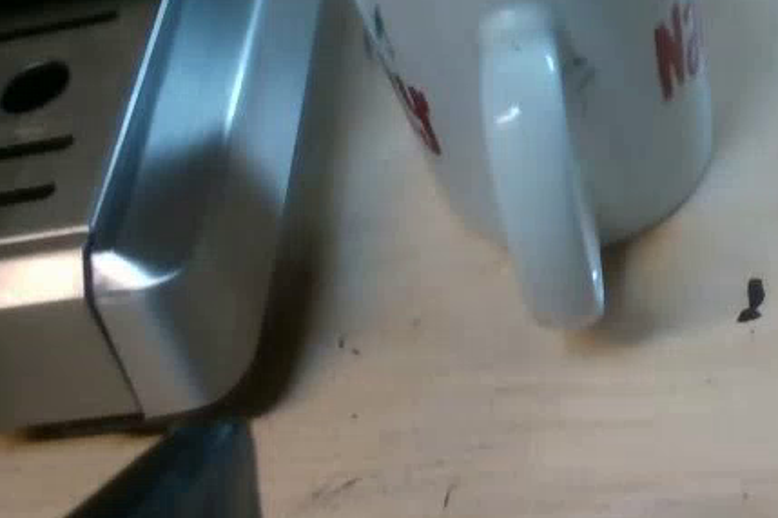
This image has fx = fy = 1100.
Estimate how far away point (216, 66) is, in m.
0.286
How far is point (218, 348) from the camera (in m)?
0.258
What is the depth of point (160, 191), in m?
0.257
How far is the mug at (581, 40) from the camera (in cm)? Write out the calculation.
True size: about 7.6 cm
Endpoints: (383, 65), (698, 26)
Size in the image = sqrt((698 - 383)^2 + (65 - 26)^2) = 317 px
Depth = focal length * true size / size in the image = 1100 * 7.6 / 317 = 26.4 cm
